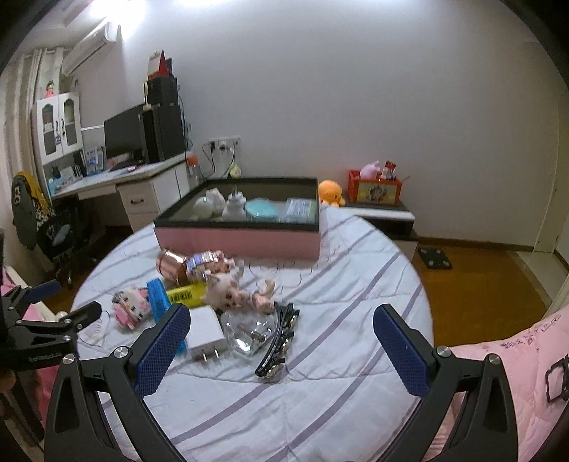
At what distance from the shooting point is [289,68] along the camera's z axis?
1.04m

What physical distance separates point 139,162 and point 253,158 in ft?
2.62

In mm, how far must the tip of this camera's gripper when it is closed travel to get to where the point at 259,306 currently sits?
96

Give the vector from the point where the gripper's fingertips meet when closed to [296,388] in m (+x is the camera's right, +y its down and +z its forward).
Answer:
(0.013, 0.088, 0.030)

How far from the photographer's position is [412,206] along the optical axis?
4.658ft

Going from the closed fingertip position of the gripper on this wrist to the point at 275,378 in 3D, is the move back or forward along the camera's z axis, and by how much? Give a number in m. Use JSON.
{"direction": "forward", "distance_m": 0.040}

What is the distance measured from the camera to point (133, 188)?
1.02 meters

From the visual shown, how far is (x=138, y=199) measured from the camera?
106.2cm

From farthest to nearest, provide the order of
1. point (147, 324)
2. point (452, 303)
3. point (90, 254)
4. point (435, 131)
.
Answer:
point (90, 254) > point (435, 131) > point (452, 303) > point (147, 324)

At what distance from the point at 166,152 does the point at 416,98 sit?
1664 mm

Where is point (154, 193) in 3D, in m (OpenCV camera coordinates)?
(-0.687, -0.277, 1.049)

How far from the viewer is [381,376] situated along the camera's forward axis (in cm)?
15.7

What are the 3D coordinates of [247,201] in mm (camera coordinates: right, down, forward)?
(-76, -101, 515)

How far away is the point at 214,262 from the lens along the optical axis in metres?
0.26

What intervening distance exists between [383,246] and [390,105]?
128.0 cm

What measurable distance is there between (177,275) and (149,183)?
3.311ft

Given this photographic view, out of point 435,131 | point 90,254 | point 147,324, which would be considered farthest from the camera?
point 90,254

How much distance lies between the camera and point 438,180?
50.03 inches

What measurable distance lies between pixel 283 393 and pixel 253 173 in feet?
4.77

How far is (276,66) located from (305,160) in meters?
0.67

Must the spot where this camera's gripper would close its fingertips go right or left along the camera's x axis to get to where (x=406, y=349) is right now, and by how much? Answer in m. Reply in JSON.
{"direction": "right", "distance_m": 0.050}

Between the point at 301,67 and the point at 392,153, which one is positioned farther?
the point at 392,153

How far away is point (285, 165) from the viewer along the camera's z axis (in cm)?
140.4

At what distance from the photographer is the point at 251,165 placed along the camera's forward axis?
1429 millimetres

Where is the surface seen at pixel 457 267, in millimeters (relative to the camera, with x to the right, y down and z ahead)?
(1376, 183, 1274)

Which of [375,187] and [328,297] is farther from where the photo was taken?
[375,187]

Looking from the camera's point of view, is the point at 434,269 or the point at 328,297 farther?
the point at 434,269
